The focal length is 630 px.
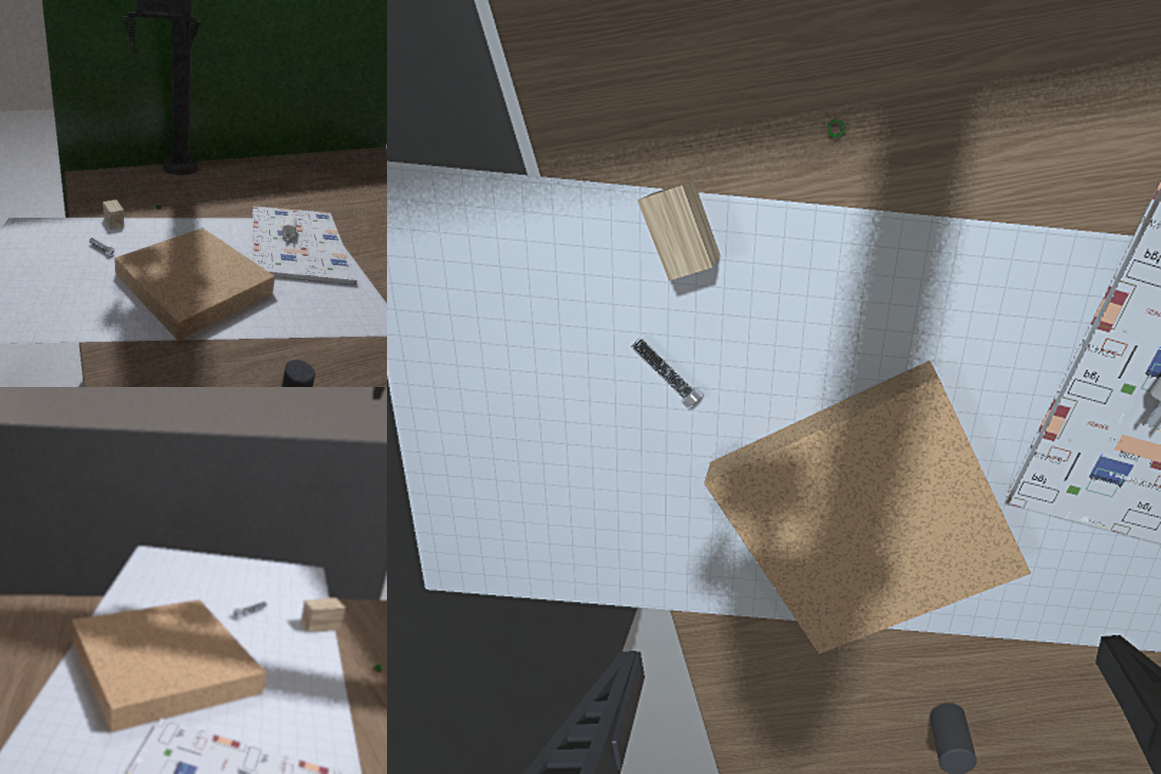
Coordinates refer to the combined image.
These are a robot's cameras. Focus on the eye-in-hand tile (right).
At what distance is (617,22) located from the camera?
0.354 metres

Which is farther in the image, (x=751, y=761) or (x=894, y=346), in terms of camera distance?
(x=751, y=761)

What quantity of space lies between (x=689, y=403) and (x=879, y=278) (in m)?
0.152

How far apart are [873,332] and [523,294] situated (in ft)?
0.765

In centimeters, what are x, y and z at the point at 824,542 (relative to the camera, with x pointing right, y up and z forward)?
(3.7, -11.2, 44.8)

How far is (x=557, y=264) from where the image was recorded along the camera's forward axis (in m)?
0.411

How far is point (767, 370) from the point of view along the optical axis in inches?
17.01

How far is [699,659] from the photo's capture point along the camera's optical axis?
541mm

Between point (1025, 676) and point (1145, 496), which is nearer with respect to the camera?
point (1145, 496)

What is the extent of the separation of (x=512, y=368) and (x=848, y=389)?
0.766 ft

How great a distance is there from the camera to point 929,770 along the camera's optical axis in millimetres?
583

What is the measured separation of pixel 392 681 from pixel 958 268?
27.31 inches

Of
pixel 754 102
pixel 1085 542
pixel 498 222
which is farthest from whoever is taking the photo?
pixel 1085 542

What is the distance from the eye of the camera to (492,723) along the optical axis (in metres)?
0.817

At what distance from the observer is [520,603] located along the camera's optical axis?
3.011ft

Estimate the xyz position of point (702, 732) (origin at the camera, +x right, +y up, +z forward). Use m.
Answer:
(-0.190, -0.911, 1.656)

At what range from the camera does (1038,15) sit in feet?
1.116

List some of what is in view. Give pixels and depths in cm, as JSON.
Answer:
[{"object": "block", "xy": [680, 230], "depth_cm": 36.1}, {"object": "bolt", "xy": [668, 375], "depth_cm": 42.5}, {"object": "book", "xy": [1134, 334], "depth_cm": 39.7}, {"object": "cylinder", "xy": [952, 739], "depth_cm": 51.4}, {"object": "nut", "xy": [840, 132], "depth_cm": 36.5}, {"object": "box", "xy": [869, 510], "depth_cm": 43.6}]
